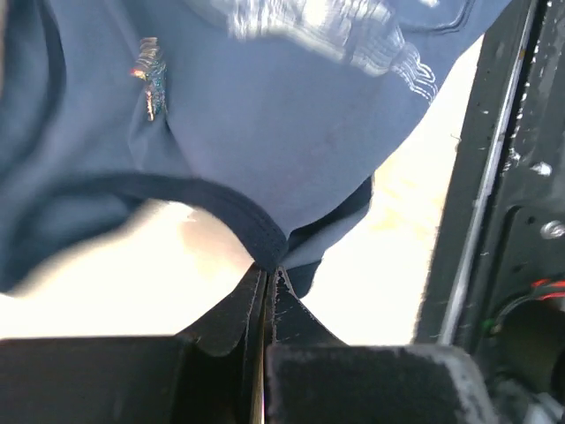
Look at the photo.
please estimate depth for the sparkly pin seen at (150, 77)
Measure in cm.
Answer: 22.2 cm
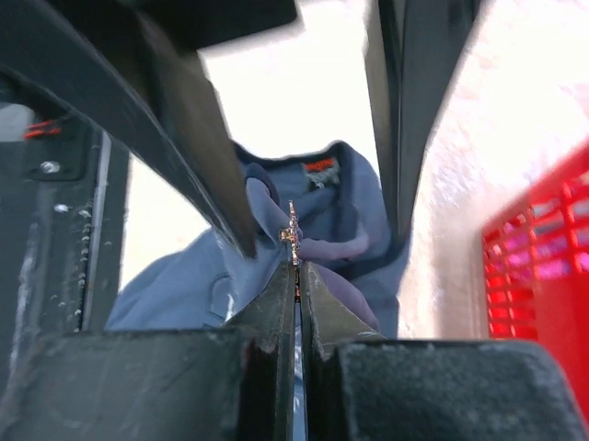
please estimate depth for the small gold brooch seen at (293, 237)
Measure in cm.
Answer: 14.1 cm
